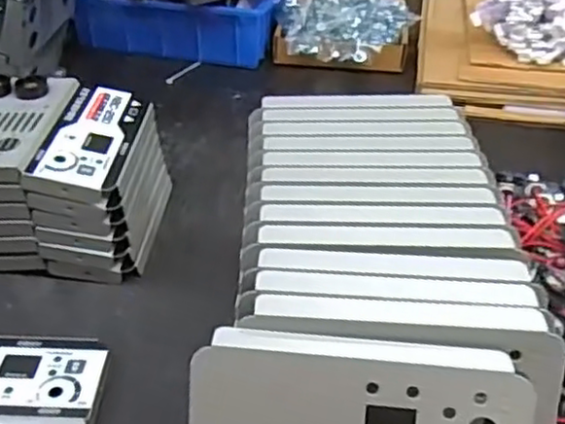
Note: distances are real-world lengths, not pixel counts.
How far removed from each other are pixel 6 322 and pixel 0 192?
10.7 centimetres

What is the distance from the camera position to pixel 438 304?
355 mm

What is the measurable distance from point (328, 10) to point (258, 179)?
0.551 m

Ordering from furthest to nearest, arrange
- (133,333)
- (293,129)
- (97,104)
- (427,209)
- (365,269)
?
(97,104)
(133,333)
(293,129)
(427,209)
(365,269)

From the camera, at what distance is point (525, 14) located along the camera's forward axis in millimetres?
820

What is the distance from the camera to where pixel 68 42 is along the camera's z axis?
3.154 ft

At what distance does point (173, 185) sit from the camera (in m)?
0.693

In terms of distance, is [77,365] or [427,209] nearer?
[427,209]

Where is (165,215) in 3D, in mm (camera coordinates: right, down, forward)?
(-114, 3, 653)

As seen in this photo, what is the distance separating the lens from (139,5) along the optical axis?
904 millimetres

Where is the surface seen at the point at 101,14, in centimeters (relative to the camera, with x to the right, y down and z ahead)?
(-25.8, -28.1, 93.0)

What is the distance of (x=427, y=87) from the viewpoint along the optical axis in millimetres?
835

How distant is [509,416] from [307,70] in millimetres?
669

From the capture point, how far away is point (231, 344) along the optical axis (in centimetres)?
33.0

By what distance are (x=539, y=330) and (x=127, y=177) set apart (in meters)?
0.345

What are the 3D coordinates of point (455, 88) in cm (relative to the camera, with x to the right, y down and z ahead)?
(20.5, -14.9, 83.0)

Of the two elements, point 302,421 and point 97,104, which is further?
point 97,104

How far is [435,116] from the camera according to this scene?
49.1 centimetres

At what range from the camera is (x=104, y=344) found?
1.678 feet

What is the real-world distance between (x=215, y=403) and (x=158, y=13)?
2.300 feet

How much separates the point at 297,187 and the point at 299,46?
0.530 metres

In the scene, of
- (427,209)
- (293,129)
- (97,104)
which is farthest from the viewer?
(97,104)
